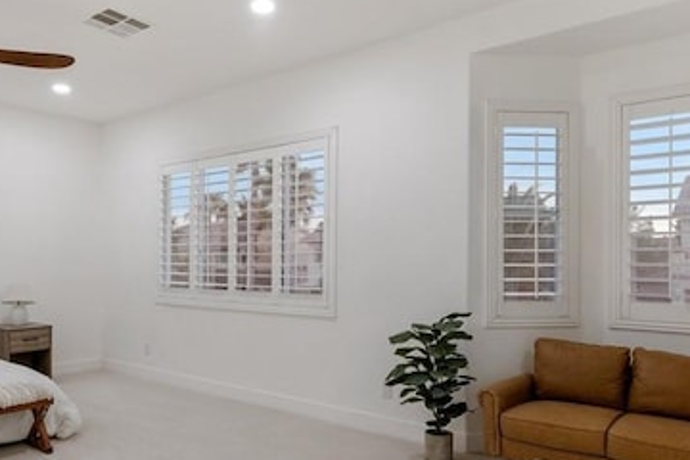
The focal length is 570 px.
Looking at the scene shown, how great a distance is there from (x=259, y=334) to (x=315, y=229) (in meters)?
1.10

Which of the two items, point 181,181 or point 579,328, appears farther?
point 181,181

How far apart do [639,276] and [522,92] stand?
144cm

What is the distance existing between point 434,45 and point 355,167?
3.42 ft

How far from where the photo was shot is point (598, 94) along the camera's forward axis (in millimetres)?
4106

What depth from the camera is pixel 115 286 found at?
637 cm

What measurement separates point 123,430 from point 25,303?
7.30 feet

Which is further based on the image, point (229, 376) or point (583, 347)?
point (229, 376)

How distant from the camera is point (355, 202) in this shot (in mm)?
4540

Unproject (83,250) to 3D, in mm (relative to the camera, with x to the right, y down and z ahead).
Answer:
(-3018, 233, 6344)

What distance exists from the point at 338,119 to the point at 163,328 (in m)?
2.88

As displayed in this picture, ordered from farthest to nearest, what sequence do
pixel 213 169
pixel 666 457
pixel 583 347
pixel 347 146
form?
1. pixel 213 169
2. pixel 347 146
3. pixel 583 347
4. pixel 666 457

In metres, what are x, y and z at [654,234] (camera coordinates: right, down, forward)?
(1.95, 0.04, 3.86)

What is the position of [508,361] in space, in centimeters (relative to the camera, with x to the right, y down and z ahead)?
(110, 91, 401)

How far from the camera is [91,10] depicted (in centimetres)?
370

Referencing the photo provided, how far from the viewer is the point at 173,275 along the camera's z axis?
5794 mm

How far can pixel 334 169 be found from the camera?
4.66 metres

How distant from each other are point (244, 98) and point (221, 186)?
2.77 feet

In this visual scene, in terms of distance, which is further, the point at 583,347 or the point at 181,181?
the point at 181,181

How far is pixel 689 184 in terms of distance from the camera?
3.77 metres

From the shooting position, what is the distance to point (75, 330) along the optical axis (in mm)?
6188

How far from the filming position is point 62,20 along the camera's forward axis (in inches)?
150

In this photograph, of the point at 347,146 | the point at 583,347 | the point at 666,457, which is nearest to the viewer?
the point at 666,457
